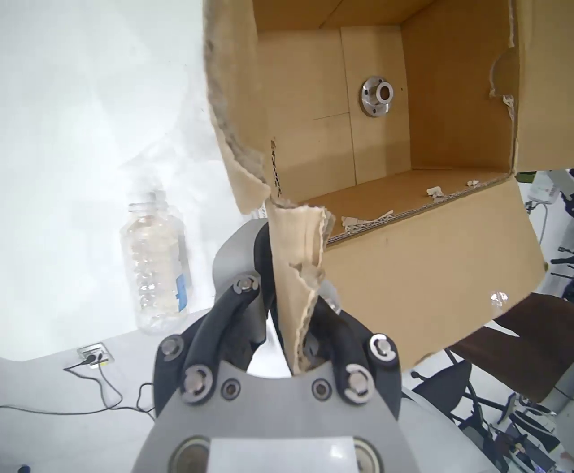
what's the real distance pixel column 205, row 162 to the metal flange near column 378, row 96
26.7 centimetres
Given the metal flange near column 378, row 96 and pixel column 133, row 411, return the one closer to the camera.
the metal flange near column 378, row 96
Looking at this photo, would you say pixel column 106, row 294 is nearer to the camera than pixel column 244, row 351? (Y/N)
N
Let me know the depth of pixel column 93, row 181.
25.7 centimetres
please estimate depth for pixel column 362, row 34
29.0 centimetres
